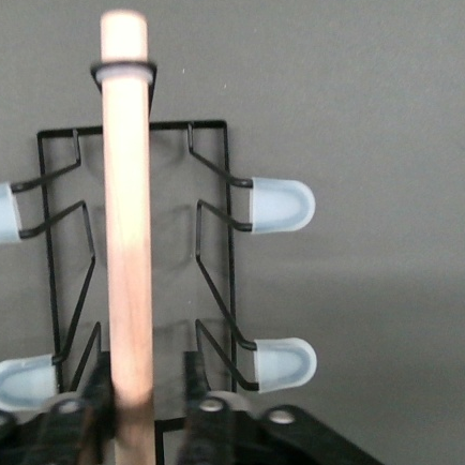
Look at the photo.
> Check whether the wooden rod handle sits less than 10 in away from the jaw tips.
Yes
